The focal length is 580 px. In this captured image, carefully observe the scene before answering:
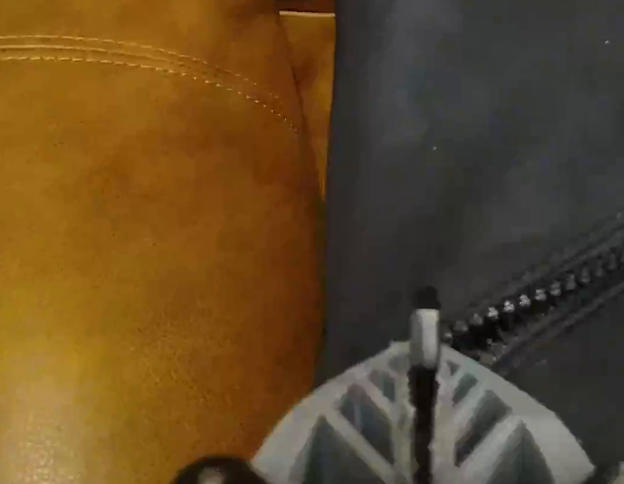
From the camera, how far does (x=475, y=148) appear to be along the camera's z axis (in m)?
0.128

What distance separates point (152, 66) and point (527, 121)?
182 millimetres

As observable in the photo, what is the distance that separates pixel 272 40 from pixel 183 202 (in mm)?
147

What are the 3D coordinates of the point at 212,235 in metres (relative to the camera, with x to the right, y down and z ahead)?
(-0.038, -0.002, 0.229)

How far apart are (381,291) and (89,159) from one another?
145mm

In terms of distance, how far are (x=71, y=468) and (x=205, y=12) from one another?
0.698 ft

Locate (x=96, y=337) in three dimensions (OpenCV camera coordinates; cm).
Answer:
(-7.0, 3.1, 19.6)

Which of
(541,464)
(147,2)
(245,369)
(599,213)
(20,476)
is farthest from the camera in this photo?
(147,2)

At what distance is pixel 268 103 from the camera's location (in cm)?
29.4

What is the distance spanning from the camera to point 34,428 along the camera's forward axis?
0.591 ft

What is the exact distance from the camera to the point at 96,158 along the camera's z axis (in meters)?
0.225

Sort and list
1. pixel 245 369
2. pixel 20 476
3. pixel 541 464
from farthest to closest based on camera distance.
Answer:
pixel 245 369
pixel 20 476
pixel 541 464

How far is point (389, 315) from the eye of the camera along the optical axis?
4.91 inches

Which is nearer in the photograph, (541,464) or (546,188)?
(541,464)

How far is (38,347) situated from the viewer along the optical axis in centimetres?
19.1

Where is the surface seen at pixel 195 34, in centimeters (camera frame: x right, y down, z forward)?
(-5.7, -9.8, 27.7)

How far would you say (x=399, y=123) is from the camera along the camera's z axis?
13.8 cm

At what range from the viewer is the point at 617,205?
116 mm

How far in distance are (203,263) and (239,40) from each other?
0.439 feet

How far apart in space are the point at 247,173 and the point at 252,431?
0.357 feet

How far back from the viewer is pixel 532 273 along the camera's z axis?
116 millimetres

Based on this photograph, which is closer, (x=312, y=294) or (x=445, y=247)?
(x=445, y=247)

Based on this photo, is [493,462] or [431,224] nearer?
[493,462]
